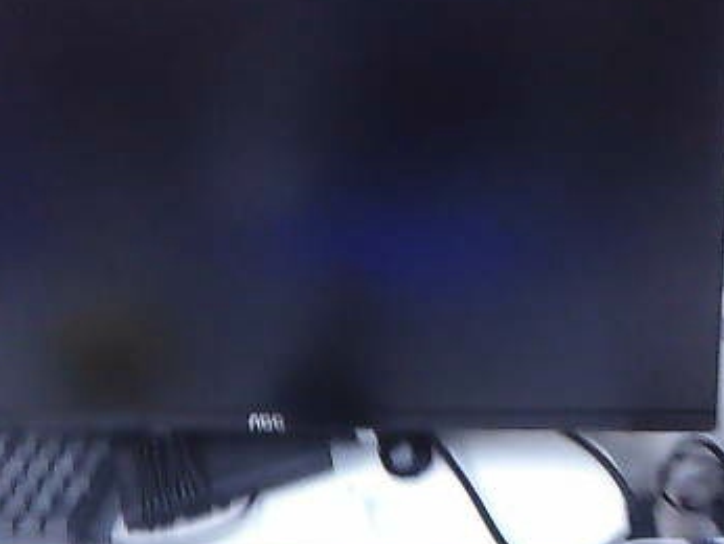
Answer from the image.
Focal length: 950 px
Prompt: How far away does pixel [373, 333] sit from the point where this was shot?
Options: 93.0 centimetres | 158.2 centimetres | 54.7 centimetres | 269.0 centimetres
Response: 54.7 centimetres

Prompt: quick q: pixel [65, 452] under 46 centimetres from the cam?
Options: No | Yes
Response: No

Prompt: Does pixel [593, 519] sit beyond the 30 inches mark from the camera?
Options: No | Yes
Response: No

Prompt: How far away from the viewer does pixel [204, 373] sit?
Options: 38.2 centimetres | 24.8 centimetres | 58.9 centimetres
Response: 58.9 centimetres

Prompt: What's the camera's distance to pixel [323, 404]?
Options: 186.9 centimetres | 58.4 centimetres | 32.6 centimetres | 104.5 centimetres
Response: 58.4 centimetres

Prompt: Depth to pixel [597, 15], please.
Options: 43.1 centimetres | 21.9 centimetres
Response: 43.1 centimetres

